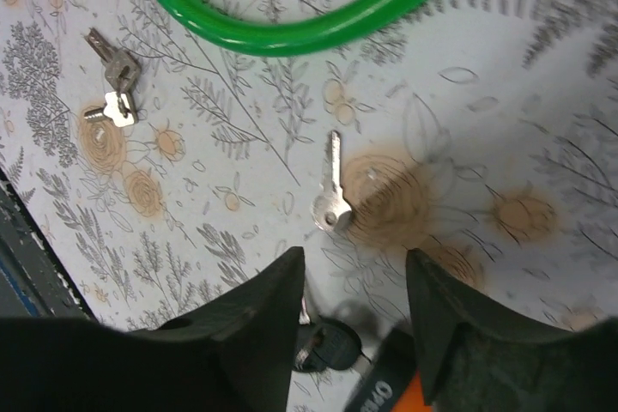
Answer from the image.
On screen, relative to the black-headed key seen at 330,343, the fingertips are higher.
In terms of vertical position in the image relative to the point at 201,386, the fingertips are further up.
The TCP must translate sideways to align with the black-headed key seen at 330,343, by 1 cm left.
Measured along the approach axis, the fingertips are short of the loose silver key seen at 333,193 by 3 cm.
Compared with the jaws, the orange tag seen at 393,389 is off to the right.
